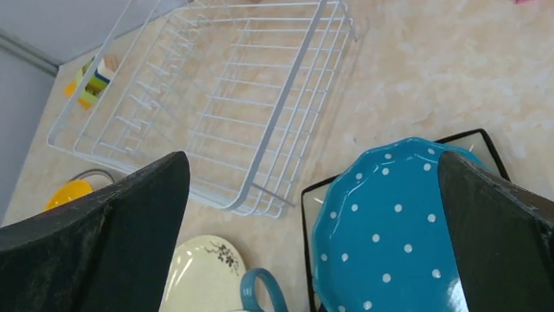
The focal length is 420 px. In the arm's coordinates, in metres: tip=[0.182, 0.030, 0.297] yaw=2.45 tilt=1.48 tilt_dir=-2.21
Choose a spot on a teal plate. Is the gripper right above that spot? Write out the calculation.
Teal plate: pixel (387, 284)
Spot straight below the gripper: (471, 288)
Error right in the image ~ -0.069 m
Error up in the image ~ 0.005 m
Image right, in the arm's axes = (cos(yaw), sin(yaw)) = (cos(2.45), sin(2.45)) = (-0.770, 0.638)
Image up, in the arm's axes = (-sin(yaw), cos(yaw)) = (-0.638, -0.770)
Move = error right * image right + error up * image up = -0.069 * (-0.770, 0.638) + 0.005 * (-0.638, -0.770) = (0.050, -0.048) m
Goal = tip + move = (0.182, 0.030) + (0.050, -0.048) = (0.232, -0.018) m
Distance to move = sqrt(0.050**2 + (-0.048)**2) = 0.069 m
Lined up (within 0.02 m)? 0.069 >= 0.02, so no
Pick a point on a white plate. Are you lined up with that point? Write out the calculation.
White plate: pixel (206, 270)
Spot straight below the gripper: (471, 288)
Error right in the image ~ -0.304 m
Error up in the image ~ 0.043 m
Image right, in the arm's axes = (cos(yaw), sin(yaw)) = (cos(2.45), sin(2.45)) = (-0.770, 0.638)
Image up, in the arm's axes = (-sin(yaw), cos(yaw)) = (-0.638, -0.770)
Move = error right * image right + error up * image up = -0.304 * (-0.770, 0.638) + 0.043 * (-0.638, -0.770) = (0.207, -0.227) m
Goal = tip + move = (0.182, 0.030) + (0.207, -0.227) = (0.389, -0.197) m
Distance to move = sqrt(0.207**2 + (-0.227)**2) = 0.307 m
Lined up (within 0.02 m)? 0.307 >= 0.02, so no
